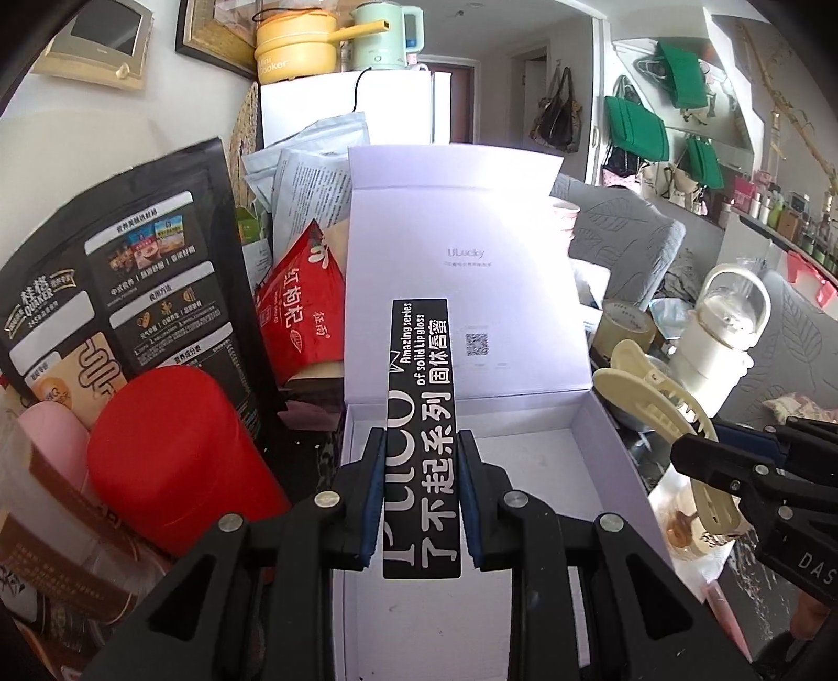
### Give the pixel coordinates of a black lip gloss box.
421,419

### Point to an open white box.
618,446

